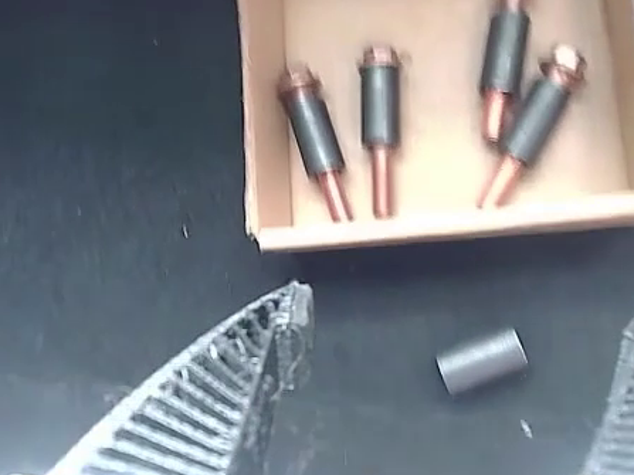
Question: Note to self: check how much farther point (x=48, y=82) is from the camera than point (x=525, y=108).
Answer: Close to 96 millimetres.

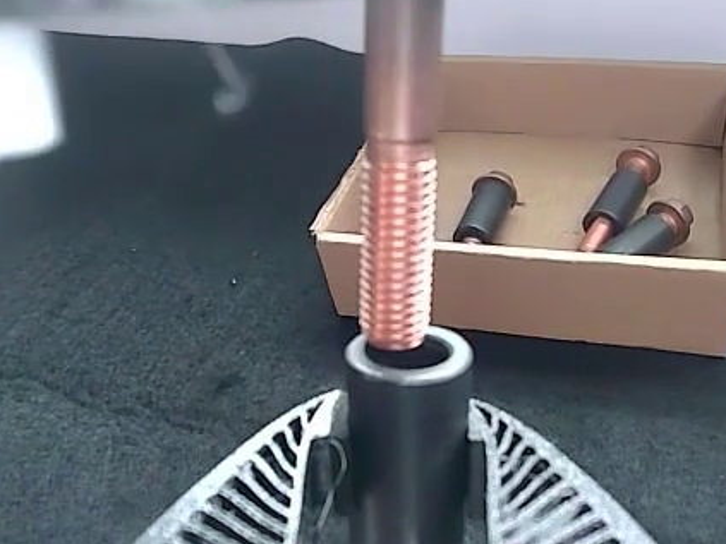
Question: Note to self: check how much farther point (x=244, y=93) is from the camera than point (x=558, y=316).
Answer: Close to 219 millimetres.

